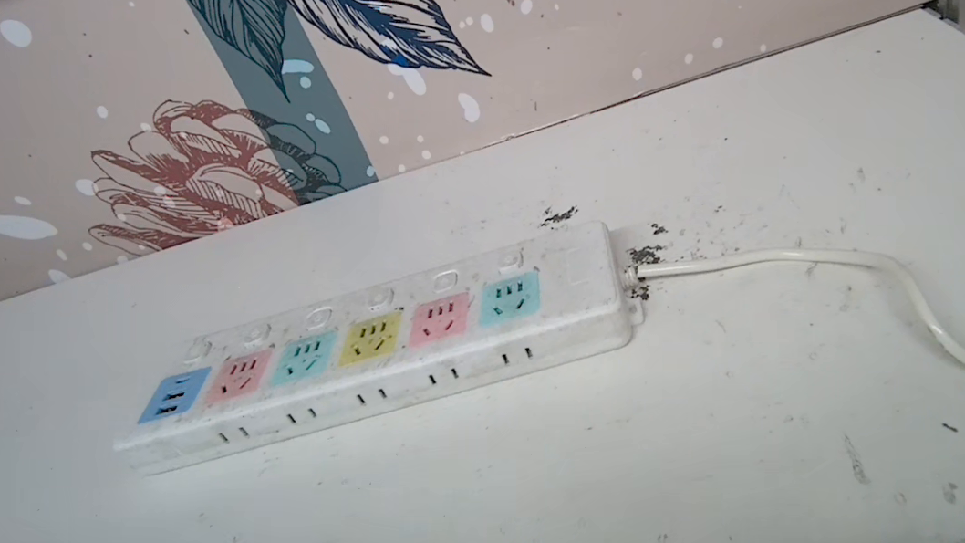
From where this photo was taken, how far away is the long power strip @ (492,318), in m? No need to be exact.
0.34 m
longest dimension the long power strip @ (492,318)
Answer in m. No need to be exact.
0.29 m
